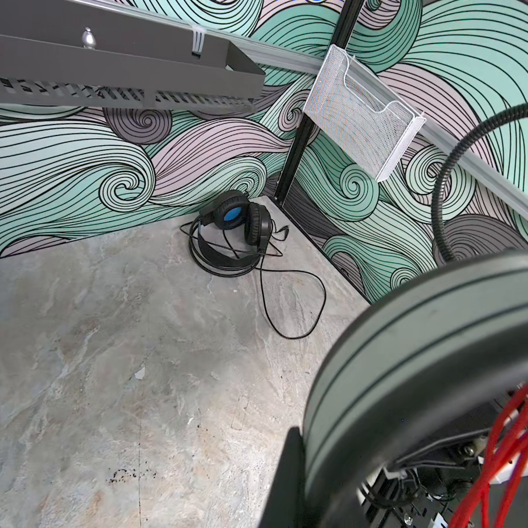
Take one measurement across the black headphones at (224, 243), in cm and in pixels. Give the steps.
Actual size ~ 20.0 cm
Opposite edges: (207, 271), (251, 202)
Apparent size = sqrt((251 - 207)**2 + (271 - 202)**2) = 82 px
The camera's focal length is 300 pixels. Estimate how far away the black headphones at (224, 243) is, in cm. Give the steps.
Distance = focal length * actual size / apparent size = 300 * 20.0 / 82 = 73.2 cm
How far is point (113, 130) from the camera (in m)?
0.549
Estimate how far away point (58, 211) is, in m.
0.571
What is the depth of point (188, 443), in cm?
46.8
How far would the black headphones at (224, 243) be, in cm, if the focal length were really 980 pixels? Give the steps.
Distance = focal length * actual size / apparent size = 980 * 20.0 / 82 = 239.0 cm
